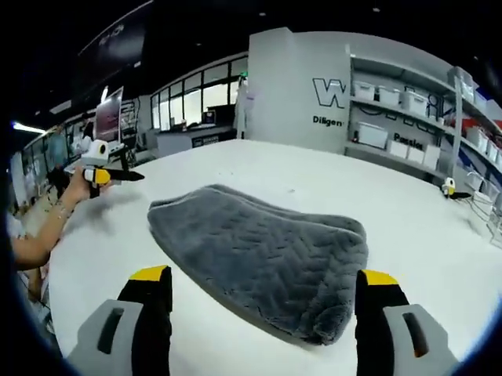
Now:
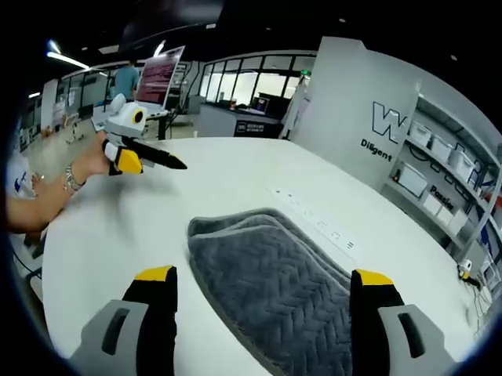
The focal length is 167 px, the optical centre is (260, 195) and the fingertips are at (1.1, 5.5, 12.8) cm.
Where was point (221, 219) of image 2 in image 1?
[173, 199]
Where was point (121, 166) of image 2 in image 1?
[97, 180]
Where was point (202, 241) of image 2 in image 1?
[156, 211]
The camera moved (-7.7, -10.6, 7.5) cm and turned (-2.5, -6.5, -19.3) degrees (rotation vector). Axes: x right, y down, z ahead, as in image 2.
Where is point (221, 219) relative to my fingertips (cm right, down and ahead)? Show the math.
Same point in image 1: (173, 199)
Lens distortion: too large to triangulate
Estimated depth ~ 28.4 cm
Right of the camera ~ -6.8 cm
Down from the camera ~ 4.3 cm
From the fingertips = (right, down, depth) - fingertips = (-6.8, 4.3, 28.4) - (1.1, 5.5, 12.8) = (-7.9, -1.2, 15.6) cm
Between the fingers? no
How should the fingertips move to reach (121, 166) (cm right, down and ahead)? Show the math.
Same point in image 1: (97, 180)
Lens distortion: too large to triangulate
Estimated depth ~ 17.7 cm
Right of the camera ~ -20.4 cm
Down from the camera ~ -4.3 cm
From the fingertips = (right, down, depth) - fingertips = (-20.4, -4.3, 17.7) - (1.1, 5.5, 12.8) = (-21.5, -9.8, 4.9) cm
Between the fingers? no
